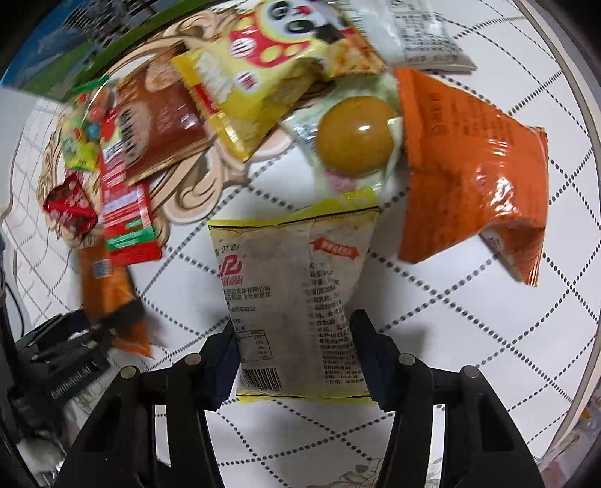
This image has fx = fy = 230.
<question>Give me the range from the camera to the yellow panda packet at pixel [271, 71]. A rough figure will do.</question>
<answer>About 7 centimetres</answer>
<question>Let me know the depth of the point at [469, 103]. A rough figure will do.</question>
<answer>About 6 centimetres</answer>
<question>How far is the point at [106, 197] from me, looking through this camera? A rough figure will do.</question>
<answer>About 11 centimetres</answer>
<question>What's the depth of the point at [204, 74] in this frame? A rough figure will do.</question>
<answer>About 8 centimetres</answer>
<question>Judging from the image, how far is the point at [241, 100] from the yellow panda packet at pixel [271, 71]? A rough figure will do.</question>
<answer>About 2 centimetres</answer>
<question>Estimate the distance that separates the point at [380, 117] and the point at [239, 170]. A rough figure will do.</question>
<answer>About 6 centimetres</answer>
<question>Distance of the point at [133, 155] from the lens? A rough figure will do.</question>
<answer>About 9 centimetres</answer>
<question>Let me know the depth of the point at [241, 100]. A rough figure will do.</question>
<answer>About 8 centimetres</answer>
